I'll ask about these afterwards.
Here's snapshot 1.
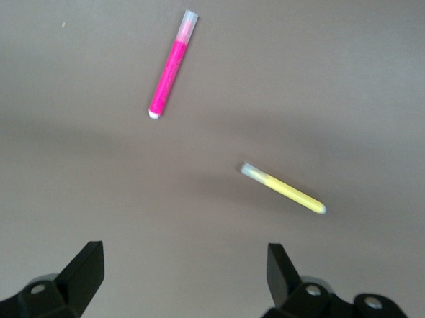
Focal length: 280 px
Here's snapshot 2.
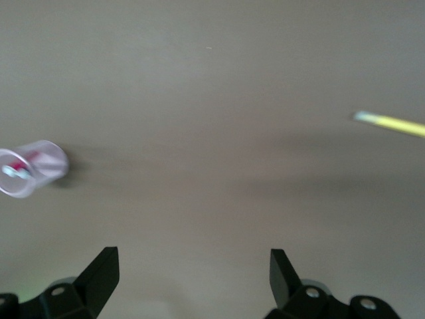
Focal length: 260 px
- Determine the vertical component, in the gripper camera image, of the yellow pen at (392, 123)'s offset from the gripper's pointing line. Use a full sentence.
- The vertical component of the yellow pen at (392, 123)'s offset from the gripper axis, in the wrist image, is 9.2 cm up.
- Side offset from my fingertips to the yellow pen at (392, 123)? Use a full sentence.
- The lateral move that lines the hand up with the yellow pen at (392, 123) is 32.6 cm right.
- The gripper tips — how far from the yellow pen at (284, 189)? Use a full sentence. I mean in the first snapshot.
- From the fingertips, the distance to the yellow pen at (284, 189) comes to 25.4 cm.
